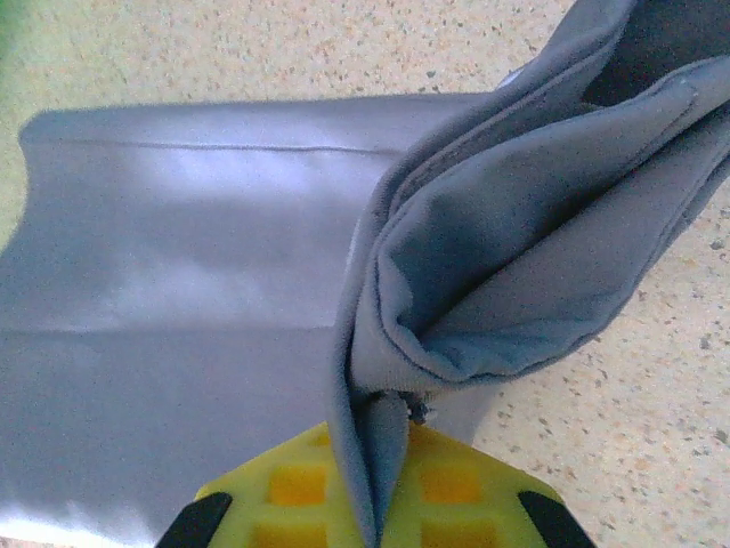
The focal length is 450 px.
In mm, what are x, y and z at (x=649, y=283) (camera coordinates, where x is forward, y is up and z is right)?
(168, -2, 107)

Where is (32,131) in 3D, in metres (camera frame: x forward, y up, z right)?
(0.308, 0.102, -0.233)

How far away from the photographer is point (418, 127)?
8.28 inches

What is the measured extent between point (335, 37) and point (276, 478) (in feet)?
0.799

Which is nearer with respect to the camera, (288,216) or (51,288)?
(288,216)

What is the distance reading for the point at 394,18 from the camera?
0.778ft

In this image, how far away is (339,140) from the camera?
22.1 cm

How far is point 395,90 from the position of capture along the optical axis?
226 millimetres

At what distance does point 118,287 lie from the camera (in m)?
0.248

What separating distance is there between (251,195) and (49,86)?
0.222 m

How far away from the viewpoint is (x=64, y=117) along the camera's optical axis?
0.977ft

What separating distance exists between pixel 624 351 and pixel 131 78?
329 mm

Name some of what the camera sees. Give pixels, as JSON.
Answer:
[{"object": "lavender skirt", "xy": [513, 263]}]

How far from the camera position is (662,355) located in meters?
0.161

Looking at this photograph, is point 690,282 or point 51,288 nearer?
point 690,282

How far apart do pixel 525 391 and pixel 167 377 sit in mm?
171

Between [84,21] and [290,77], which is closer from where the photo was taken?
[290,77]

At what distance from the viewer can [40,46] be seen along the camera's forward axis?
1.127 feet
